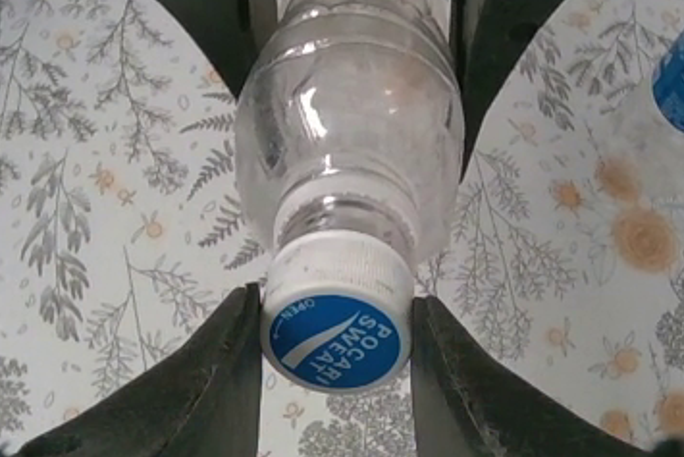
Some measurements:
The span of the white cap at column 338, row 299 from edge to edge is 1 inch.
